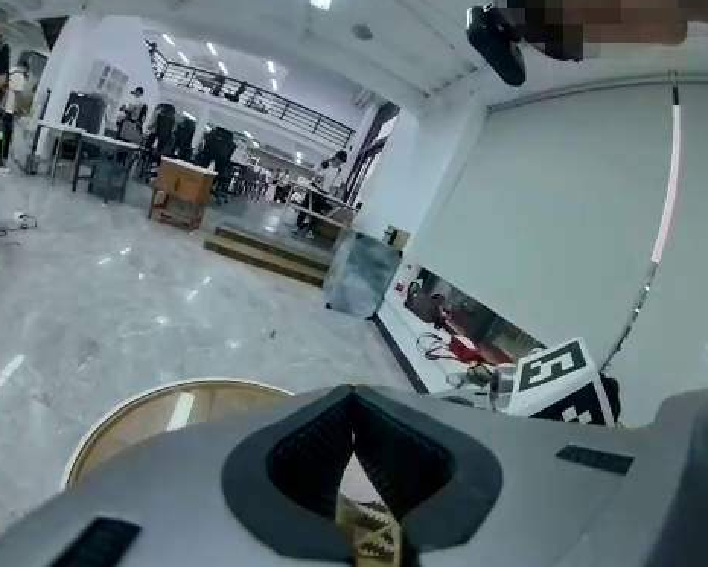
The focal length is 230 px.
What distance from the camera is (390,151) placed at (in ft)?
11.199

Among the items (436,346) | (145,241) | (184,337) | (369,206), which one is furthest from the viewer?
(369,206)

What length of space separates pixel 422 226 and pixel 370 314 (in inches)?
40.75

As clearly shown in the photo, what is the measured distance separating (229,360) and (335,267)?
1.505 m

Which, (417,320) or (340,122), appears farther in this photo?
(340,122)

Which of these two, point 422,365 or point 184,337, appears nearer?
point 184,337

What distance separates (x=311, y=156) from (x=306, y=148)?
181 mm

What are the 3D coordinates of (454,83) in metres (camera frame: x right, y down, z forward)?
(1.181, -2.299, 2.009)

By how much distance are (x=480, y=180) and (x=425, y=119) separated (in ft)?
4.970

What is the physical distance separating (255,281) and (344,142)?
11.870 feet

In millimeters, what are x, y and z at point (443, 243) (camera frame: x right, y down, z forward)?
(837, -372, 2046)

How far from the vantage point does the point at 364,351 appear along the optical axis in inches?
71.30

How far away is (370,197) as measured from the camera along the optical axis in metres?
3.553

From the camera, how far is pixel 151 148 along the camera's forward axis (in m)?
2.321

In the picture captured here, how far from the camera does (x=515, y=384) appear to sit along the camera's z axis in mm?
153

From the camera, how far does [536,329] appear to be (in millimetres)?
1138

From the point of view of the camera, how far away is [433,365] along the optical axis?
4.955ft

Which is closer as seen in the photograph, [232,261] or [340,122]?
[232,261]

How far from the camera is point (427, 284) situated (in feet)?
6.906

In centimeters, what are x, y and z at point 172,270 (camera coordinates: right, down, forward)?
(-143.6, -9.2, 153.7)

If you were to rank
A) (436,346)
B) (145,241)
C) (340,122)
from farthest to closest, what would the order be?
(340,122) → (145,241) → (436,346)

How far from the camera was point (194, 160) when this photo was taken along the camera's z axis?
2.921m

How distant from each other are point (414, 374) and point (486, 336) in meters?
0.594
